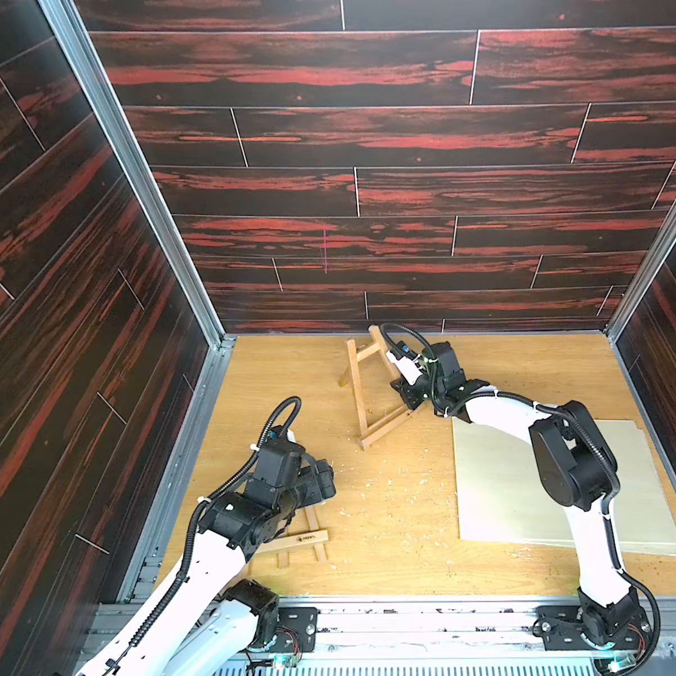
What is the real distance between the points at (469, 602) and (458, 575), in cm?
5.0
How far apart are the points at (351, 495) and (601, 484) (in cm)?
52.4
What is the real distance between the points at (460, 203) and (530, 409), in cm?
52.1
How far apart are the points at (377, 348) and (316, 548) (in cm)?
43.2
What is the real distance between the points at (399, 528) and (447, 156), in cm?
77.5
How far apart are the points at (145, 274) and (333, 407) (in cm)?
52.2
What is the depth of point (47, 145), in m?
0.664
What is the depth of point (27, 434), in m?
0.624
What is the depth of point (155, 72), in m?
0.739
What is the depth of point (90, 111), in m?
0.766
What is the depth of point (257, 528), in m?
0.539
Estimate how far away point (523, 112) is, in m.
0.780
